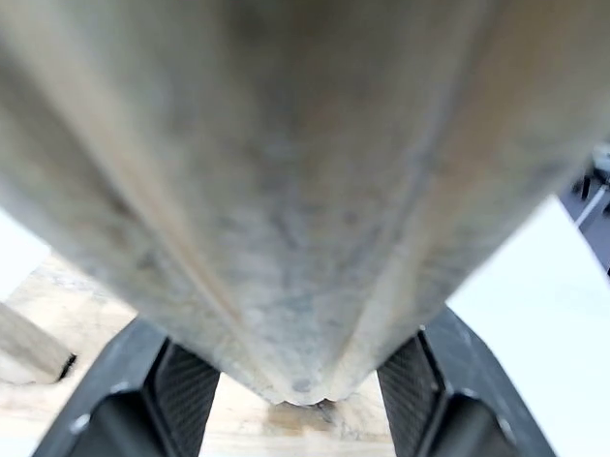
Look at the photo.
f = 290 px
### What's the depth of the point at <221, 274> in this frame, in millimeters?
The depth is 48 mm.

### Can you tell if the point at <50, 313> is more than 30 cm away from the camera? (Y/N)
N.

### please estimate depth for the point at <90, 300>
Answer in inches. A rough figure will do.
Close to 7 in.

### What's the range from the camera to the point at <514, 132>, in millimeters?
34 mm, roughly.

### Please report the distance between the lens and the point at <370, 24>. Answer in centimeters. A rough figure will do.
About 3 cm.

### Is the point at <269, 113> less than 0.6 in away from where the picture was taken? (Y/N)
N.

